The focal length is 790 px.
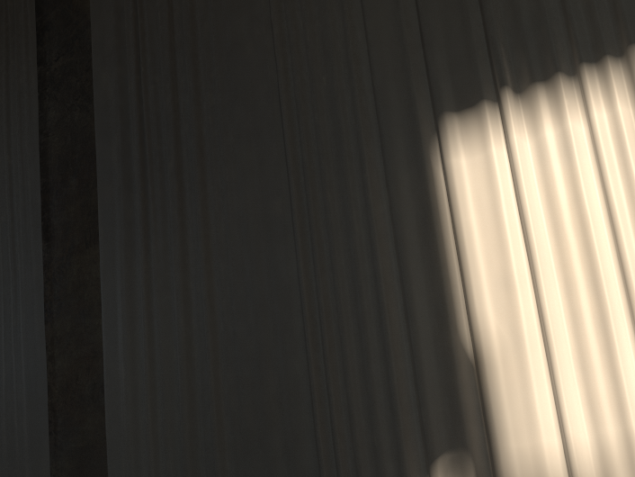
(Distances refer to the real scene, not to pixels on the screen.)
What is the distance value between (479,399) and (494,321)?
64 cm

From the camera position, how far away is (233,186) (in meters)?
8.09

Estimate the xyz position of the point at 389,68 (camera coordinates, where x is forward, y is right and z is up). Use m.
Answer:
(7.42, 0.66, 1.54)

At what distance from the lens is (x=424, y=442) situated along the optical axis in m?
6.44

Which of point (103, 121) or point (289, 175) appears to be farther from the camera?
point (103, 121)

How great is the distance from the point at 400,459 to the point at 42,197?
19.1 feet

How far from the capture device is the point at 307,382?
714 centimetres

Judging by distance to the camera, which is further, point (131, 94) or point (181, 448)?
point (131, 94)

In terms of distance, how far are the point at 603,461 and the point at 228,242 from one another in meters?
4.09

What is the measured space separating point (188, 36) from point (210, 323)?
10.6ft

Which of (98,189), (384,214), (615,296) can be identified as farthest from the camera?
(98,189)

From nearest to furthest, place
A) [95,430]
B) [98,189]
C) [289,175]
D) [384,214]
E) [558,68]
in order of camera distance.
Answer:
[558,68] < [384,214] < [289,175] < [95,430] < [98,189]

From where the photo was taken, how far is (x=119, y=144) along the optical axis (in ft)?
29.8

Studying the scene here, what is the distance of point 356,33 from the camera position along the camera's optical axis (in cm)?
776

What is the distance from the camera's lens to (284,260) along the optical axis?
753cm

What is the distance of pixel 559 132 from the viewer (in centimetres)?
643

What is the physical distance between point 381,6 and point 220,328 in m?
3.43

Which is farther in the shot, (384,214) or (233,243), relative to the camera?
(233,243)

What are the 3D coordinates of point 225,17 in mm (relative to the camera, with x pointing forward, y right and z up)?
(8695, -977, 2330)

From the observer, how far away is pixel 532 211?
6.32m

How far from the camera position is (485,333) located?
630 cm

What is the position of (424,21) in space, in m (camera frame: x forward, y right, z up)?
(7.30, 0.97, 1.93)

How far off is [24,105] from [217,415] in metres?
5.10
